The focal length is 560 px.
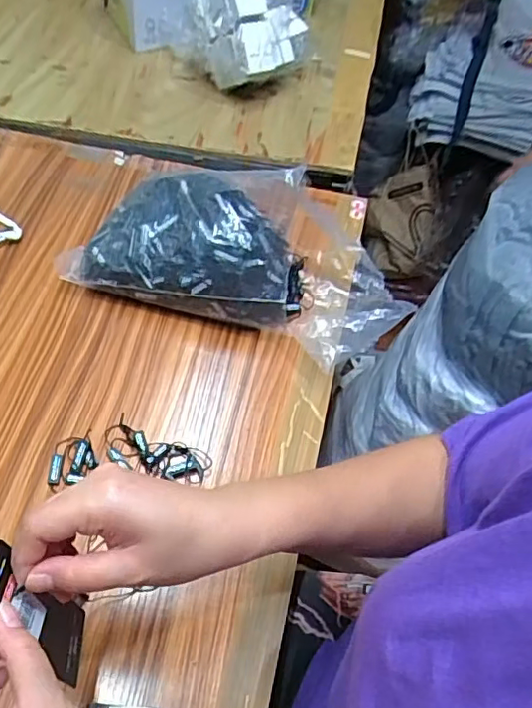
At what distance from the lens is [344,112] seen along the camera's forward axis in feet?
2.645

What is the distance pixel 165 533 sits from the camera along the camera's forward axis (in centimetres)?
25.4

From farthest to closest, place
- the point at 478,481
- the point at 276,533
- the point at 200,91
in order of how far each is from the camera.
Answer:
1. the point at 200,91
2. the point at 478,481
3. the point at 276,533

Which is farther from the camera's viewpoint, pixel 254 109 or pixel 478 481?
pixel 254 109

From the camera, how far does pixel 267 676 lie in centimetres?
37.3

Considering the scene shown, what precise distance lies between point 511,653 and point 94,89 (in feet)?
2.649

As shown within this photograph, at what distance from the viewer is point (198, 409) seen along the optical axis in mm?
509

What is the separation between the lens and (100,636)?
14.19 inches

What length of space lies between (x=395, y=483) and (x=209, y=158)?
50.7 centimetres

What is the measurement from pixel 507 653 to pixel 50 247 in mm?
568

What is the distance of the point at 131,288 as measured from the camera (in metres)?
0.559

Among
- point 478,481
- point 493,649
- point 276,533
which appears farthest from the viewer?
point 478,481

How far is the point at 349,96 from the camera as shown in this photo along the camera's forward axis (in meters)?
0.826

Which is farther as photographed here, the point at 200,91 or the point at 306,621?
the point at 200,91

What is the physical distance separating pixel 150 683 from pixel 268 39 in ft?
2.431

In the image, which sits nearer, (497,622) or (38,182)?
(497,622)

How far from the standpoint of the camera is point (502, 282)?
784 mm

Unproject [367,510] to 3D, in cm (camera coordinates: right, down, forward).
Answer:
(6.0, 9.9, 34.8)

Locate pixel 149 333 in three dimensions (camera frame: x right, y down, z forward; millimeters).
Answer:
(-118, -16, 558)

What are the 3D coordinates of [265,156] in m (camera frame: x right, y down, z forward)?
(-0.011, -0.222, 0.740)

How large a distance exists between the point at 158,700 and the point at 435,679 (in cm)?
20.2

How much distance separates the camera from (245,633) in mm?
388

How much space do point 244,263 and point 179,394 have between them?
13.2 centimetres
